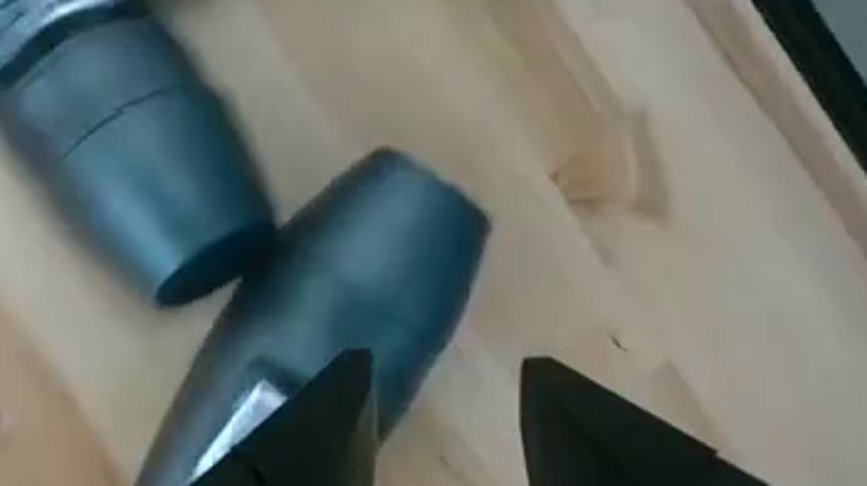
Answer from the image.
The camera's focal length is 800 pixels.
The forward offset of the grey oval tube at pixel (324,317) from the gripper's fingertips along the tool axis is 4.3 cm.
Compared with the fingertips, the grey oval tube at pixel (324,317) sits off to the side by 2.0 cm to the left.
